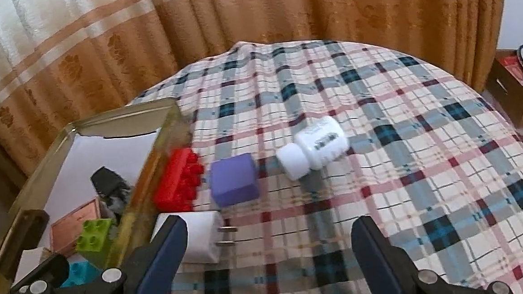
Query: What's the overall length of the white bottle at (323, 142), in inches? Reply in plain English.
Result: Around 2.2 inches long.
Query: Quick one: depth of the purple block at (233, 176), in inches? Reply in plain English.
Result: Maybe 9.1 inches.
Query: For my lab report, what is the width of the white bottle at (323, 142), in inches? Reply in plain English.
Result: Close to 1.3 inches.
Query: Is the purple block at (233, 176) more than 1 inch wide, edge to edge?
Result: yes
